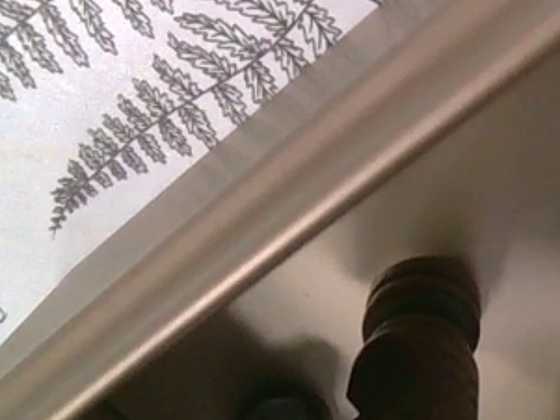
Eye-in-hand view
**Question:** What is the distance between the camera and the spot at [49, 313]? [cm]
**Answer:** 13.4 cm

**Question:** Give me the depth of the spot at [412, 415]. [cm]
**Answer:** 9.0 cm

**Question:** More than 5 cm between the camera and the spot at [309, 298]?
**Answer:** yes

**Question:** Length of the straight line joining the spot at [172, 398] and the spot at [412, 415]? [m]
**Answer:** 0.056 m

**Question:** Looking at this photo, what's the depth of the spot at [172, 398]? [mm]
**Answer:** 136 mm

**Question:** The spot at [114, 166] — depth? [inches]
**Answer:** 4.8 in

